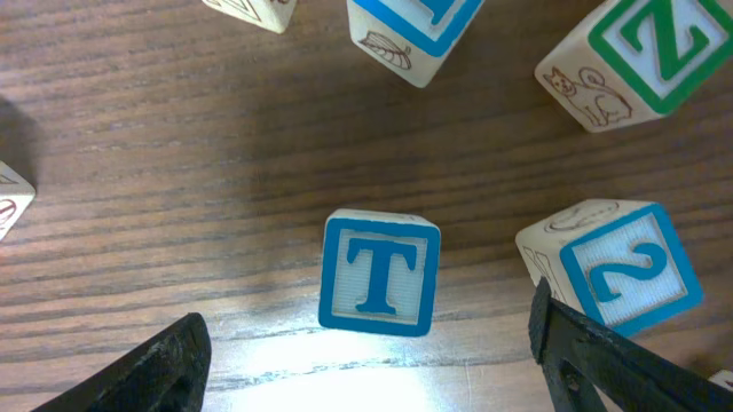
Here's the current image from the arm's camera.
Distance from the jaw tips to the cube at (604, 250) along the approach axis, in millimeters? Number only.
11
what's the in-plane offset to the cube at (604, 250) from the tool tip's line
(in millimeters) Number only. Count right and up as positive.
[63, 20]
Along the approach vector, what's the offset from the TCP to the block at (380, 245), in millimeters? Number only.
11
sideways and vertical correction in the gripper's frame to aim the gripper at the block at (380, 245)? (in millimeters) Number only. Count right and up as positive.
[5, 22]
